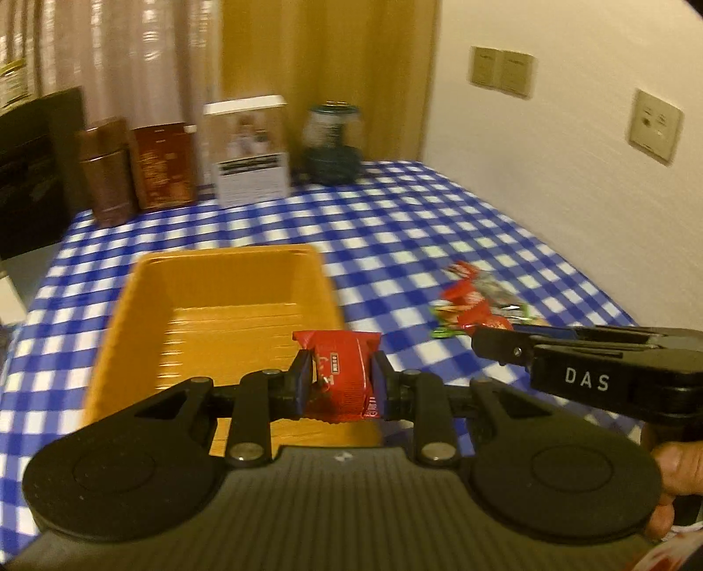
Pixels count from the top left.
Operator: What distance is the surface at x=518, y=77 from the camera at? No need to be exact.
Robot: approximately 475 millimeters
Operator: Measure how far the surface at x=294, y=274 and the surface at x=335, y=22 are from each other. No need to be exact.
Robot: approximately 567 millimeters
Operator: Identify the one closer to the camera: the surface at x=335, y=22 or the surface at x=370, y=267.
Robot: the surface at x=370, y=267
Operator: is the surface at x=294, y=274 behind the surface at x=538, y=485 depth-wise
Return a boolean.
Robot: true
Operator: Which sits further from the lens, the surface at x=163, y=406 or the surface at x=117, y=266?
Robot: the surface at x=117, y=266
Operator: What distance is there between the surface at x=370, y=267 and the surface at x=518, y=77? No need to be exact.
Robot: approximately 477 millimeters
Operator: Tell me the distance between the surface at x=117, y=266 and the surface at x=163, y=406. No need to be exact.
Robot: approximately 449 millimeters
